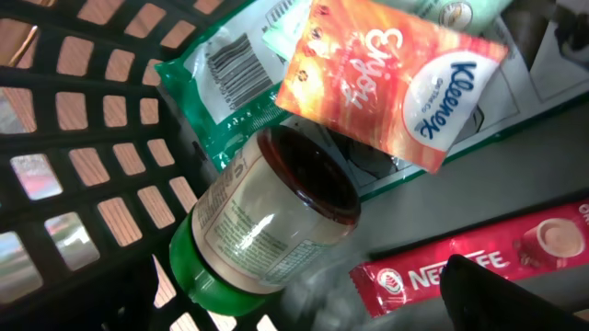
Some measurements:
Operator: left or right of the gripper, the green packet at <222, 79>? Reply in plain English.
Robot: I'm going with left.
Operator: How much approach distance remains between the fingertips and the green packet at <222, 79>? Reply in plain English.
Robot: 0.115m forward.
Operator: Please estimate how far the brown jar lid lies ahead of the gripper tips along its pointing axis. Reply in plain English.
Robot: That'd be 0.051m.
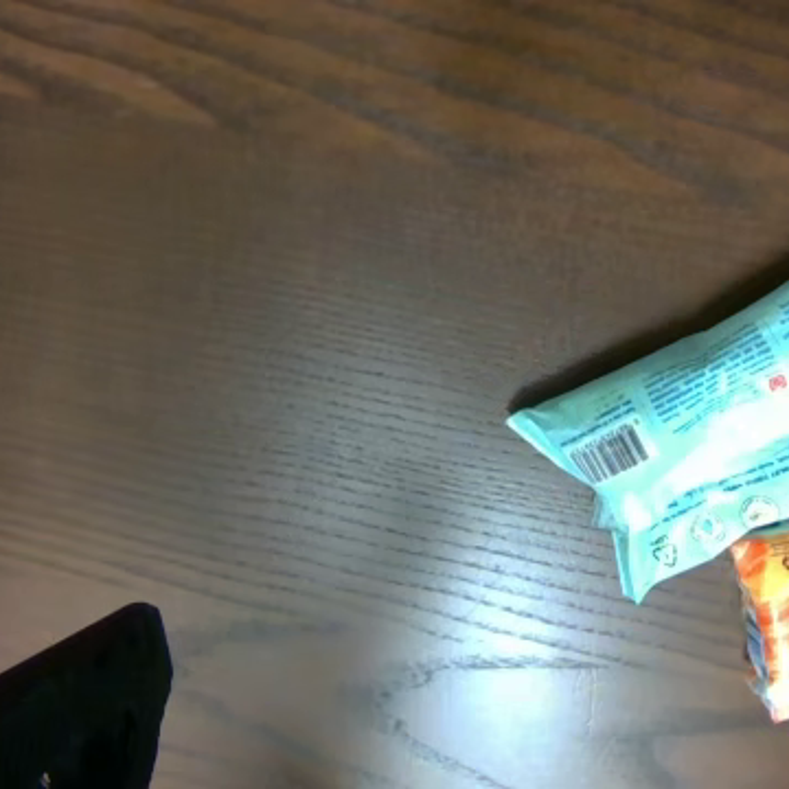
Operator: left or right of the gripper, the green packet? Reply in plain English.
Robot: I'm going with right.
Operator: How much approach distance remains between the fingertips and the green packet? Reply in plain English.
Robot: 0.131m forward.
